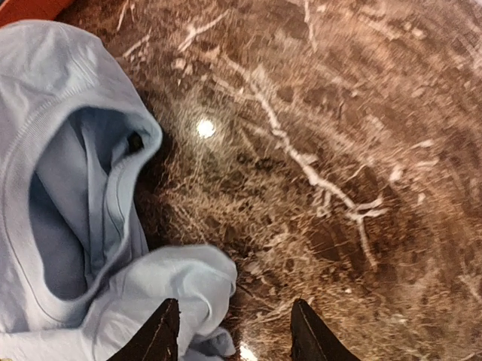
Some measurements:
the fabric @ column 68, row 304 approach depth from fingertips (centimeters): 2.2
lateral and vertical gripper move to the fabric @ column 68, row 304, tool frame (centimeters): 11.0 to the left, 4.4 down
